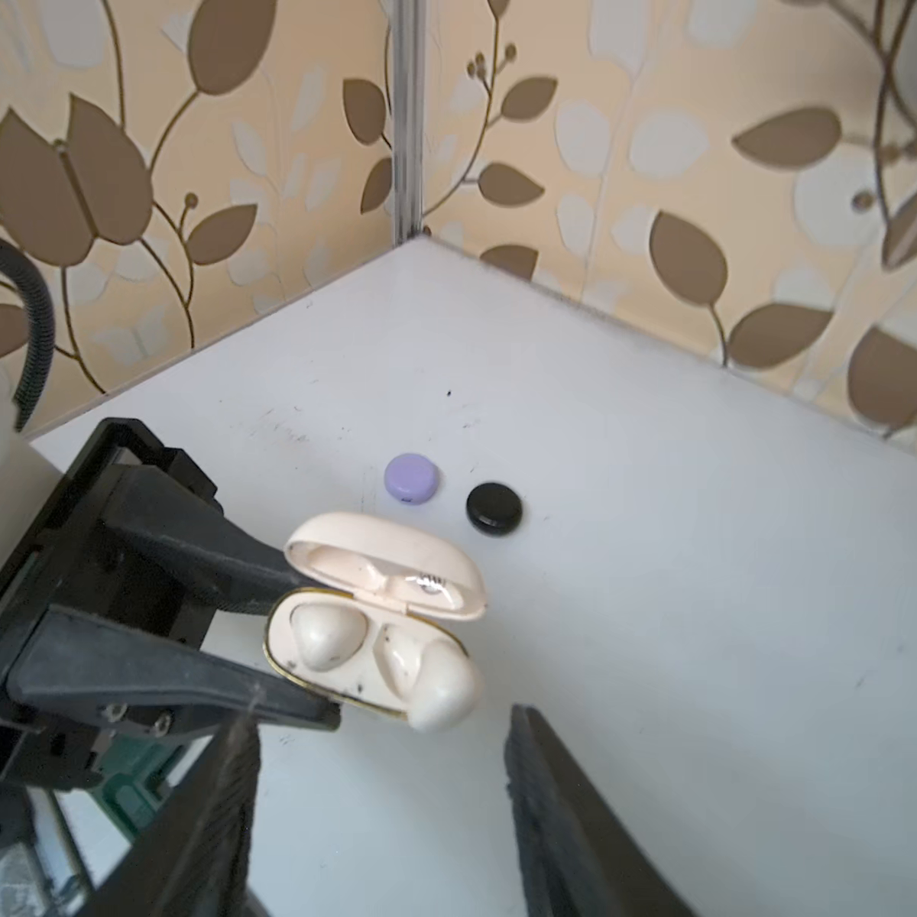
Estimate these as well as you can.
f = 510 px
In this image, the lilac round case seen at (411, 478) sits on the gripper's right.
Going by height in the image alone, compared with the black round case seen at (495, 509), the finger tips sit lower.
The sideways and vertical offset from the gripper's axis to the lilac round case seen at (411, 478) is 31 mm right and 150 mm down.
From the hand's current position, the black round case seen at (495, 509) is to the right.
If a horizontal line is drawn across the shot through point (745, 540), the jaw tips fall below it.
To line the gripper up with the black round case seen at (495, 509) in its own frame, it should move 101 mm right and 160 mm down.
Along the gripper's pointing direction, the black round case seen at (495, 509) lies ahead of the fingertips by 312 mm.
